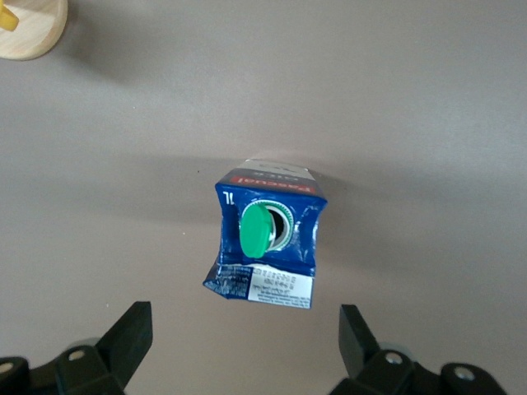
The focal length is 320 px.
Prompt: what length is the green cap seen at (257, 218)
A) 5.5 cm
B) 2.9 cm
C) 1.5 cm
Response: B

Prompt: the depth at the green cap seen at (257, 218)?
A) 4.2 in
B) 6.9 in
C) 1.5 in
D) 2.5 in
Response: B

